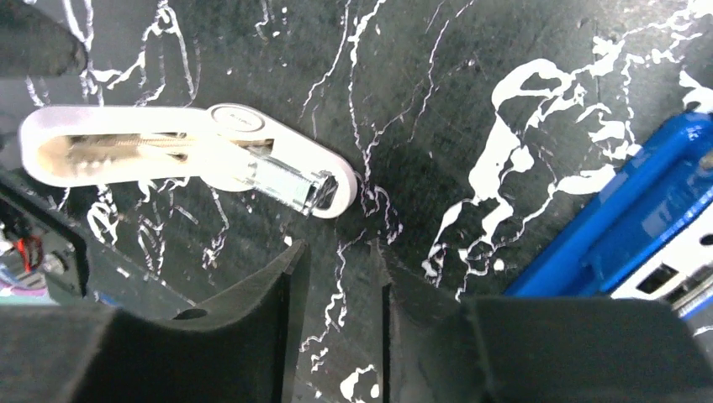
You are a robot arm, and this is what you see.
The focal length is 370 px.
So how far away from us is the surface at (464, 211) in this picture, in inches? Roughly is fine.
5 in.
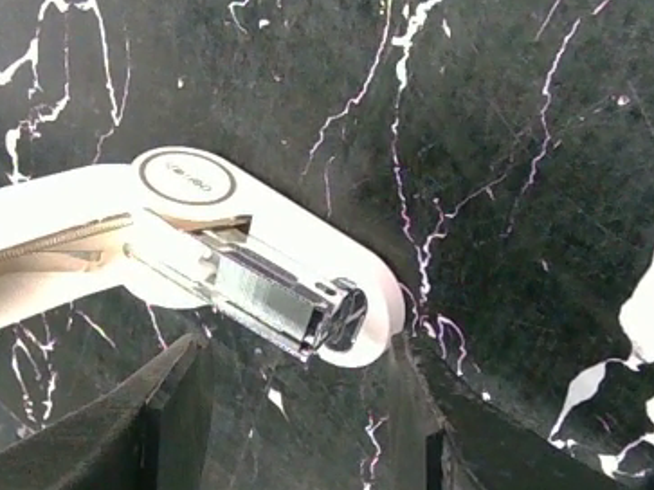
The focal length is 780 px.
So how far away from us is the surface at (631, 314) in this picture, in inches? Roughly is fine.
5 in.
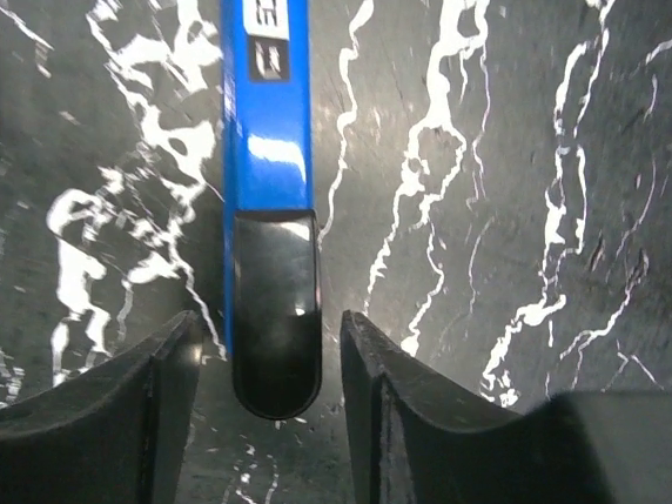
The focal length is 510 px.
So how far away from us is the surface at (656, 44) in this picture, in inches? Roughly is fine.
9 in.
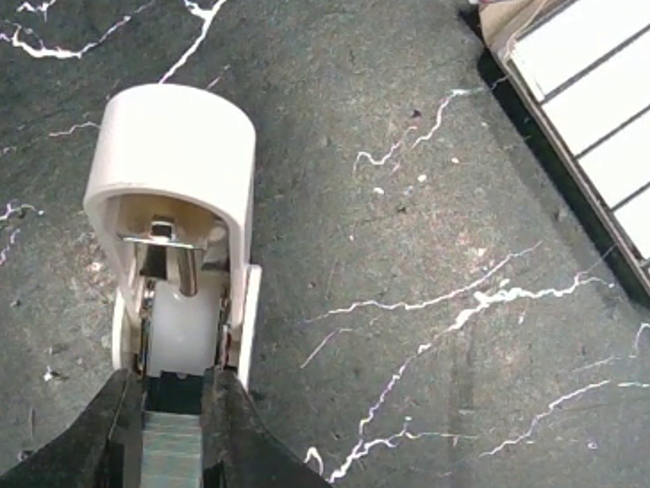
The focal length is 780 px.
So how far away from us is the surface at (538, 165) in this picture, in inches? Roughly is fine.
7 in.
